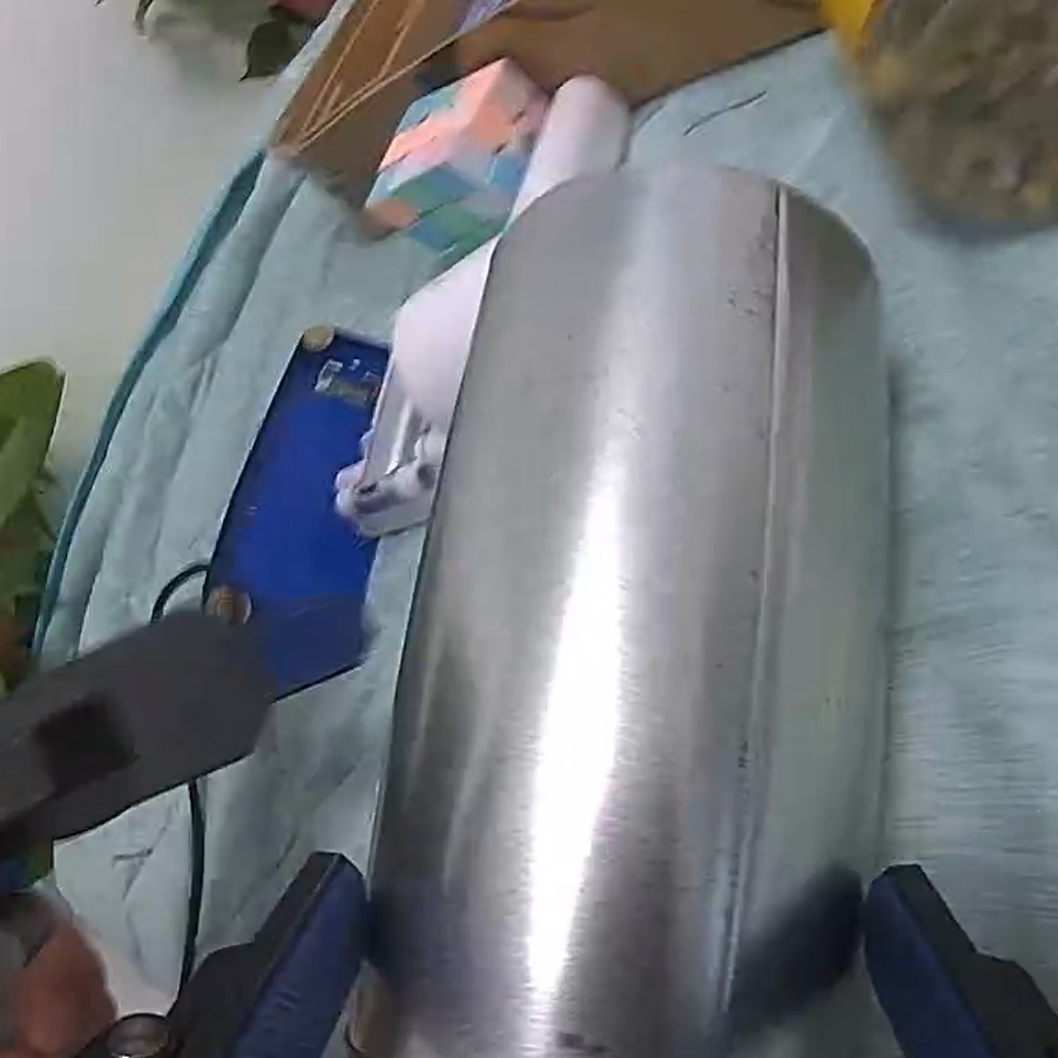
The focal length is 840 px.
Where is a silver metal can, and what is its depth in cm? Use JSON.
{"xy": [633, 780], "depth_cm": 10.5}
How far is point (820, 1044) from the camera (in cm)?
10.5
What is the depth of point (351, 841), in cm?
24.0
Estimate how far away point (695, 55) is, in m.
0.23
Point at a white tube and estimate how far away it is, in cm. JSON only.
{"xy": [588, 121], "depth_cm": 24.5}
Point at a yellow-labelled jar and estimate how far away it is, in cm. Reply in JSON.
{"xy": [1031, 54], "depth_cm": 10.8}
